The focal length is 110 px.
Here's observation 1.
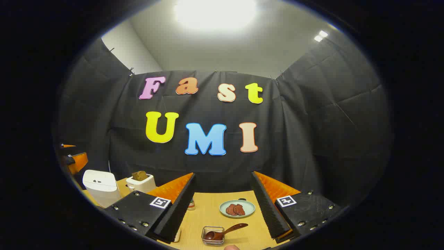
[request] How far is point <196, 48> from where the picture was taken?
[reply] 179.7 cm
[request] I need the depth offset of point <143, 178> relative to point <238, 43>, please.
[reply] -106.5 cm
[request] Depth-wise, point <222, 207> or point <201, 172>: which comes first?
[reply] point <222, 207>
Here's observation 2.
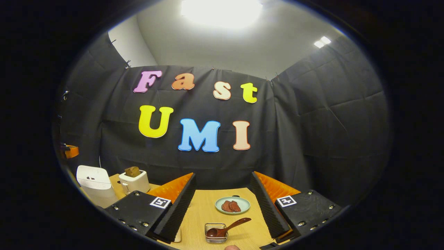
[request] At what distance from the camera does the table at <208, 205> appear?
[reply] 50.0 cm
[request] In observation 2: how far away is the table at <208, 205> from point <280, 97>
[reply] 128.8 cm
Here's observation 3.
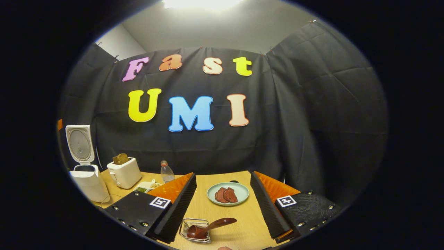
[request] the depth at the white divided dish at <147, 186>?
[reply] 43.5 cm
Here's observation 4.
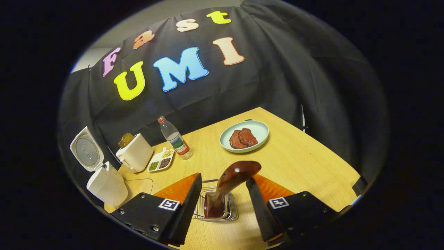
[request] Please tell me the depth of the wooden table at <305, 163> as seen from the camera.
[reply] 21.9 cm
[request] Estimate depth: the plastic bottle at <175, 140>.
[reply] 40.6 cm
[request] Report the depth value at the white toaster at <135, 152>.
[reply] 44.5 cm
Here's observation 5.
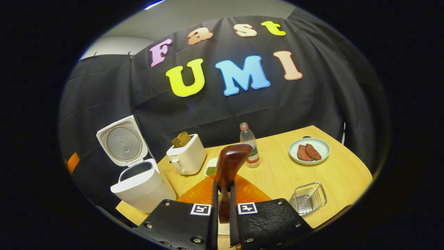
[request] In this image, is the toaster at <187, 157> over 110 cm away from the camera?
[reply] no
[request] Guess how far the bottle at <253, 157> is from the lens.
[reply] 44.0 cm
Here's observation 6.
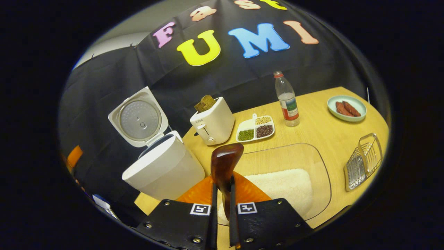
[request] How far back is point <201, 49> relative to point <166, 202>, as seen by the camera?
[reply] 54.1 cm
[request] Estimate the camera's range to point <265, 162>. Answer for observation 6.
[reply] 28.3 cm
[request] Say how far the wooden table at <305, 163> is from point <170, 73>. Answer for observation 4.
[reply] 88.7 cm
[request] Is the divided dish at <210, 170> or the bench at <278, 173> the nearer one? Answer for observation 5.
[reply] the bench
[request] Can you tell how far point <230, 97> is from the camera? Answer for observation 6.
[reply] 78.5 cm
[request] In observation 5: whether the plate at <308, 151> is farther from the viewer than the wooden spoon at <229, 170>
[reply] yes
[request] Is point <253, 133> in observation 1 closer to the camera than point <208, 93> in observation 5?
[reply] no
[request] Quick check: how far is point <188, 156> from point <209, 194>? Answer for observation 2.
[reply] 39.1 cm
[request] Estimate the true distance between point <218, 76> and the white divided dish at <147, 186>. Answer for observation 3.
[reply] 106.4 cm
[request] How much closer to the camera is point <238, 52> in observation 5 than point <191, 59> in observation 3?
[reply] 19.7 cm
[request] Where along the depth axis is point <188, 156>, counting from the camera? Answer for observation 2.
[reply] 85.8 cm
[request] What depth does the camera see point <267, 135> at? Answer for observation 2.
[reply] 101.2 cm
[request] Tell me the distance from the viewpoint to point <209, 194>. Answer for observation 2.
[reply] 63.8 cm
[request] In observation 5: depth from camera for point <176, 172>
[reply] 58.1 cm
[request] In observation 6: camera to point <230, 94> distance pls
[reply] 77.1 cm
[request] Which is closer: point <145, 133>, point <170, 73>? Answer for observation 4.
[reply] point <170, 73>
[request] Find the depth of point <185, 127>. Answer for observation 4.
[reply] 79.3 cm
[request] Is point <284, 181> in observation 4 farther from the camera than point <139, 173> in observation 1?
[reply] no
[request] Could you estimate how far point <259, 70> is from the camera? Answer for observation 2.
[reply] 223.4 cm
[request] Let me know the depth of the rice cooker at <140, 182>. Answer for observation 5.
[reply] 21.6 cm
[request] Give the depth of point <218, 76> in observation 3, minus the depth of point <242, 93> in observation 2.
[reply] -23.4 cm
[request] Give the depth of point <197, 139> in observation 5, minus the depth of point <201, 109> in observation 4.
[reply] -12.9 cm
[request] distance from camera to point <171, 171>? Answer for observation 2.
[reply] 80.0 cm
